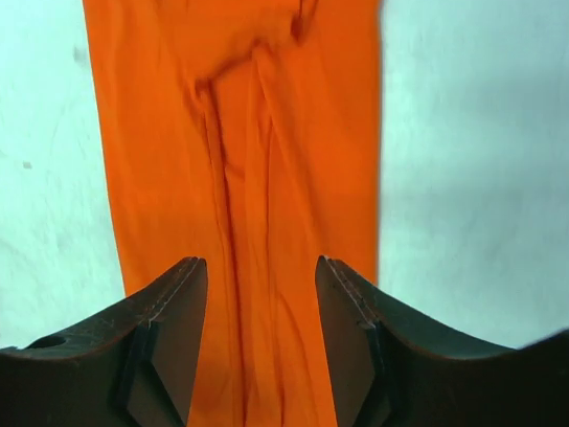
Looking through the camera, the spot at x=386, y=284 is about 291 millimetres away.
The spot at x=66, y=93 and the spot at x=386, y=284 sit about 311 millimetres from each other.
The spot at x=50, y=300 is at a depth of 428 millimetres.
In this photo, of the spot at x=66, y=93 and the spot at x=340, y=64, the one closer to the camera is the spot at x=340, y=64.
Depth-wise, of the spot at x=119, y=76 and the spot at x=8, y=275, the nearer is the spot at x=119, y=76.
